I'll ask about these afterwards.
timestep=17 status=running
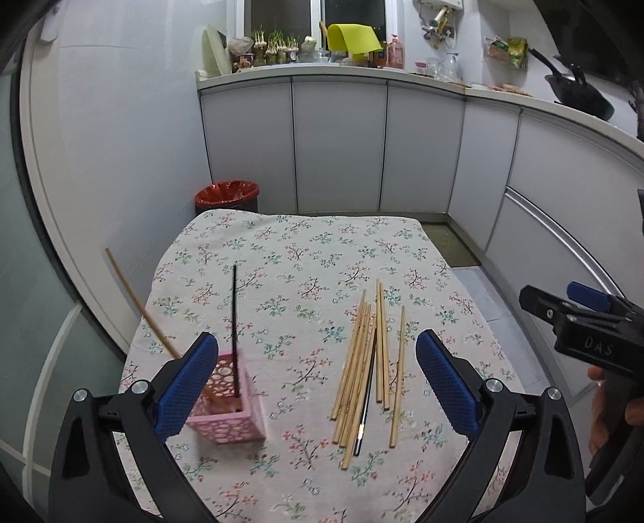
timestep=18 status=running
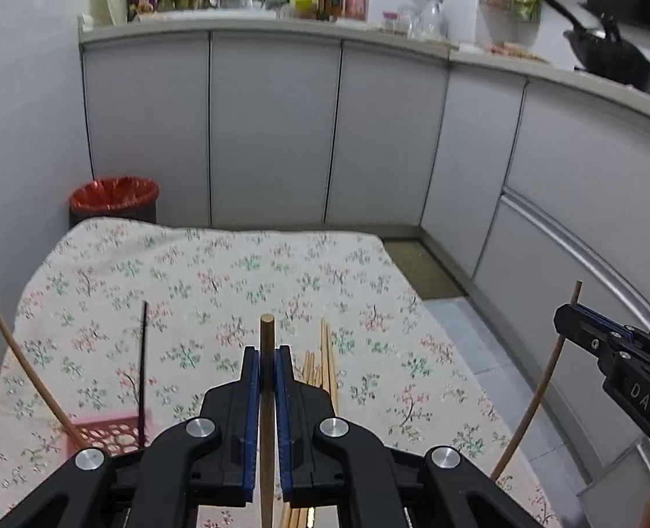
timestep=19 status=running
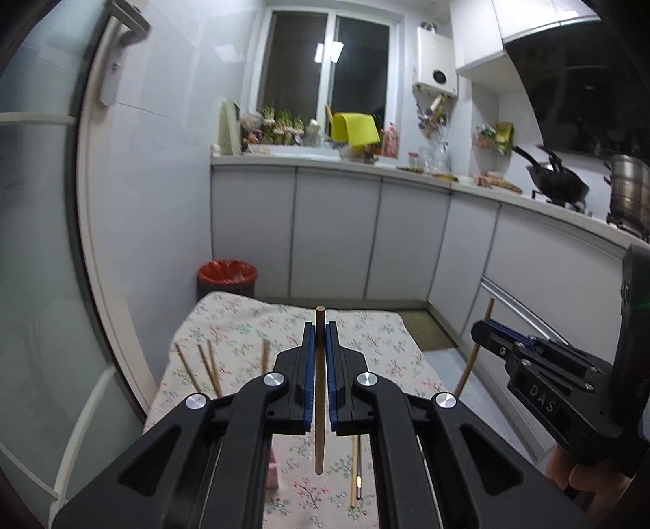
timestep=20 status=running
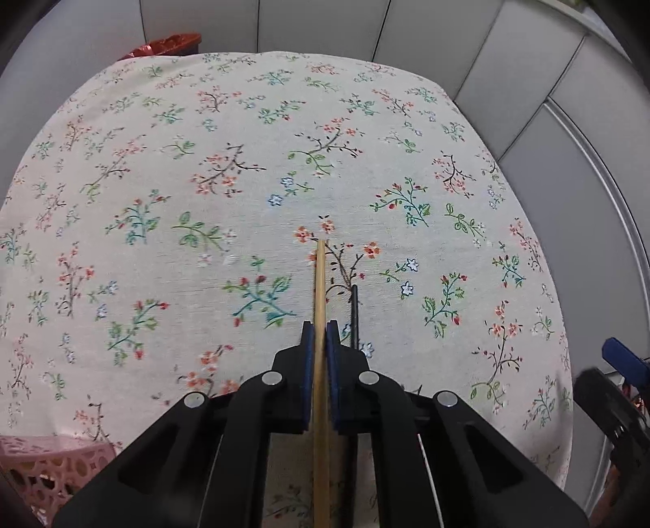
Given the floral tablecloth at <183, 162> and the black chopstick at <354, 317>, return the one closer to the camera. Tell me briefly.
Should be the black chopstick.
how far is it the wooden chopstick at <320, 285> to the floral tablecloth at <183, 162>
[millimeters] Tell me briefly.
Roughly 144 mm in a straight line.
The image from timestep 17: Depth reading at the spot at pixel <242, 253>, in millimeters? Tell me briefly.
About 523 mm.
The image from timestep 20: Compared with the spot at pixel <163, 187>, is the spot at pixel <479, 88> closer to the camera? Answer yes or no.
no
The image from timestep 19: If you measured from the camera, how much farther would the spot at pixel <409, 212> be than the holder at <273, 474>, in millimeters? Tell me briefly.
By about 936 mm.
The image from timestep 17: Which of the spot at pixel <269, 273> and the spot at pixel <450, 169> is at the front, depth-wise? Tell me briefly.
The nearer one is the spot at pixel <269, 273>.
